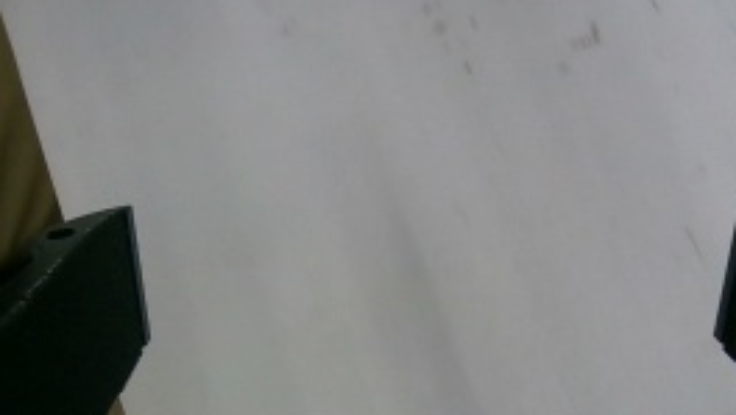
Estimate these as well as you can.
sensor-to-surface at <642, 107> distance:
25.7 centimetres
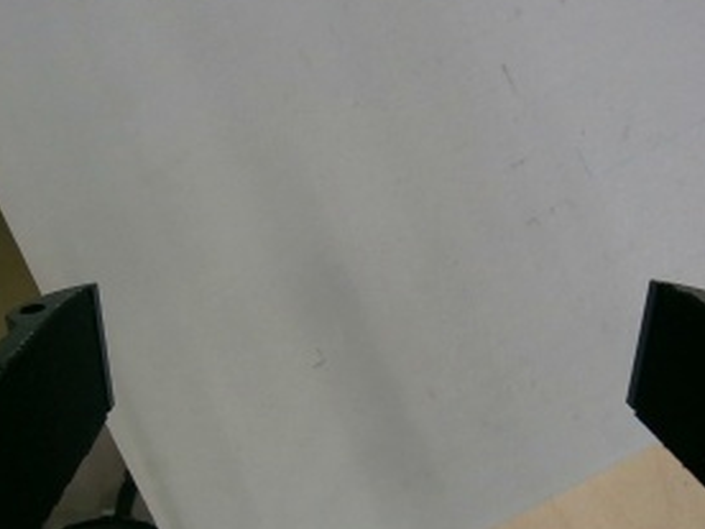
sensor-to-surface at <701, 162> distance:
27.1 centimetres
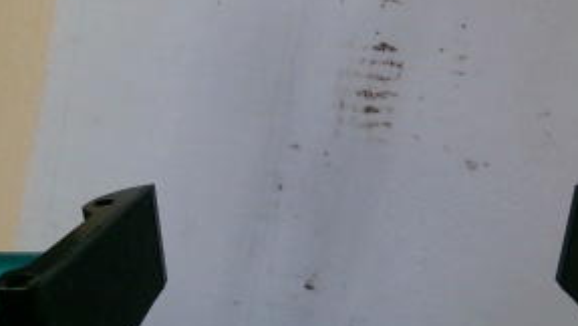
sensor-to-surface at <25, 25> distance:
37.9 centimetres
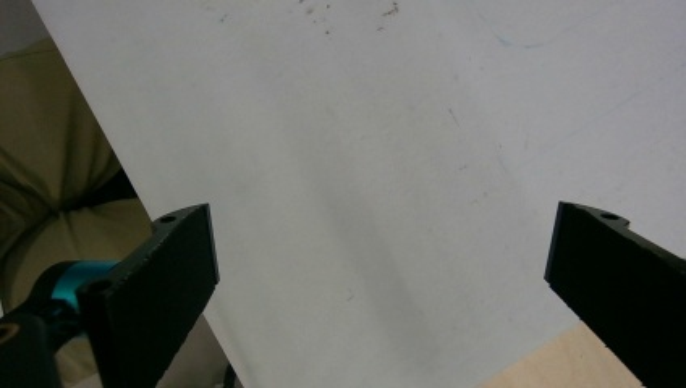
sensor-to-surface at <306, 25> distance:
27.5 centimetres
